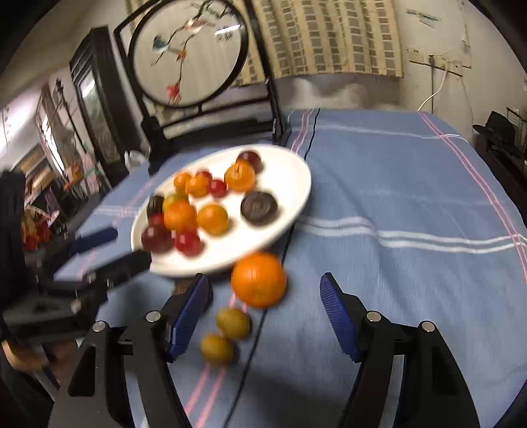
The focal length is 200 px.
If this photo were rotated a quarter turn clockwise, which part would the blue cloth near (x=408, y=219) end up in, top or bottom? Bottom.
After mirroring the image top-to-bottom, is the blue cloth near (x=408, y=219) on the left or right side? Right.
